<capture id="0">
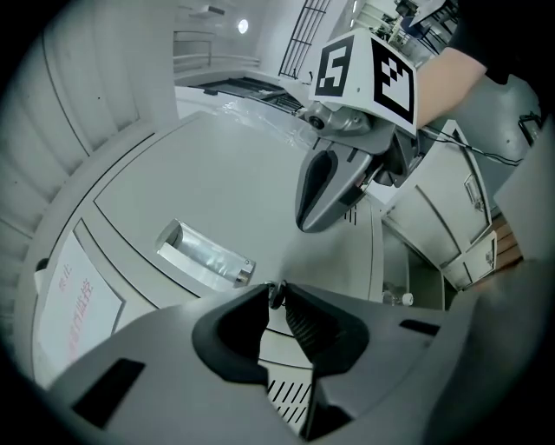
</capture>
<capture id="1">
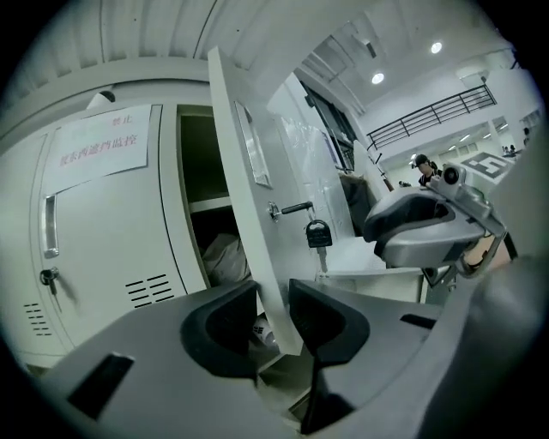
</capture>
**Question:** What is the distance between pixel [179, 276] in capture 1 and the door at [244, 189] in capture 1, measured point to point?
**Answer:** 17.0 cm

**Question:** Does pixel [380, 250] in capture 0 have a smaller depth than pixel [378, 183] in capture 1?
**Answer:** yes

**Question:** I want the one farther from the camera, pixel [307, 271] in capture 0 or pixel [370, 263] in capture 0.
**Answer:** pixel [370, 263] in capture 0

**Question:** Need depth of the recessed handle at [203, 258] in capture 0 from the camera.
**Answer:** 11.9 cm

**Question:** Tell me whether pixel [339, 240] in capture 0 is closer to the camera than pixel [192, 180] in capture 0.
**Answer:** no

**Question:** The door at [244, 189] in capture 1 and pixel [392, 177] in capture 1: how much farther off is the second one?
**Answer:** 434.4 cm

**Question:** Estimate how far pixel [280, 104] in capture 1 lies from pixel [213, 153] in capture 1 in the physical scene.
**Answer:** 132.1 cm

